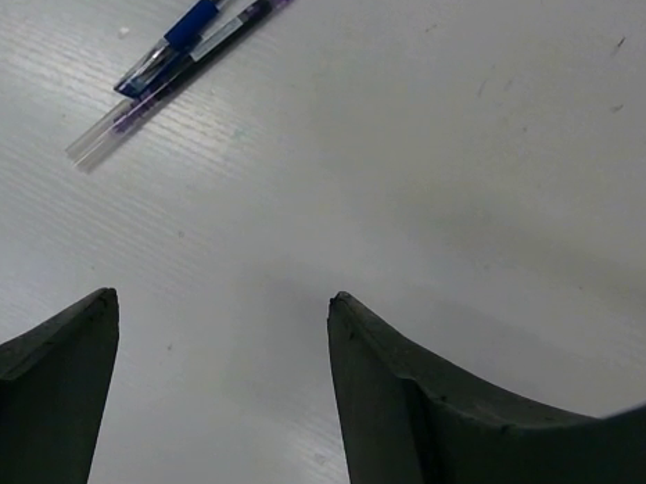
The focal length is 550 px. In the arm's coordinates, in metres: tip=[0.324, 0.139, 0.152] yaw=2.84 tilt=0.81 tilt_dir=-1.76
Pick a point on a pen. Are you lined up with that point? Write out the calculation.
Pen: pixel (124, 119)
Spot straight below the gripper: (265, 253)
Offset right in the picture ≈ -0.072 m
Offset up in the picture ≈ 0.068 m
Picture right, in the arm's axes = (cos(yaw), sin(yaw)) = (cos(2.84), sin(2.84)) = (-0.955, 0.297)
Picture up, in the arm's axes = (-sin(yaw), cos(yaw)) = (-0.297, -0.955)
Move = offset right × picture right + offset up × picture up = -0.072 × (-0.955, 0.297) + 0.068 × (-0.297, -0.955) = (0.049, -0.086) m
Goal = tip + move = (0.324, 0.139) + (0.049, -0.086) = (0.373, 0.053) m
Distance to move = √(0.049² + (-0.086)²) = 0.099 m
Lined up (within 0.02 m)? 0.099 ≥ 0.02, so no
